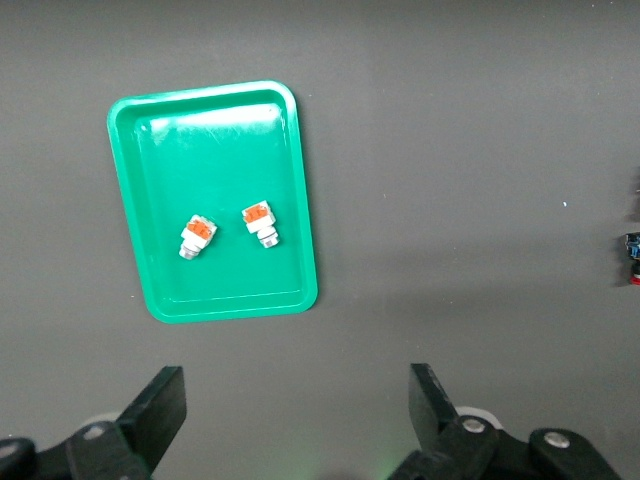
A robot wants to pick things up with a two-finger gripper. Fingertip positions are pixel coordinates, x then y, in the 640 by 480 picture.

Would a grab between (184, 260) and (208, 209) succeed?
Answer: Yes

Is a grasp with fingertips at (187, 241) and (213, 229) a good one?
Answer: No

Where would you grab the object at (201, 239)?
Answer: [[182, 226], [216, 247]]

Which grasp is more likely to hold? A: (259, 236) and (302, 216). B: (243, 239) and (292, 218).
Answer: B

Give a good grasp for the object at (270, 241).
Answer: [[247, 231], [282, 215]]

